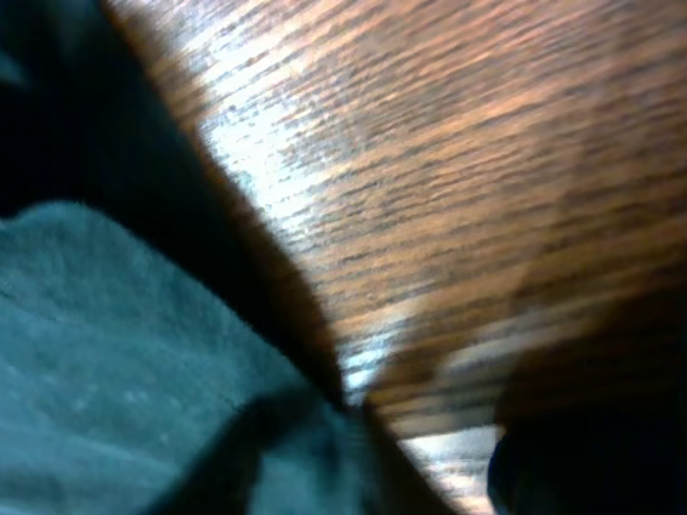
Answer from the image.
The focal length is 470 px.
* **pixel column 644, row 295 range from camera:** 0.068 m
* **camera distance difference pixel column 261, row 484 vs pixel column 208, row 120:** 0.029 m
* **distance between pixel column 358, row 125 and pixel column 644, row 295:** 0.047 m
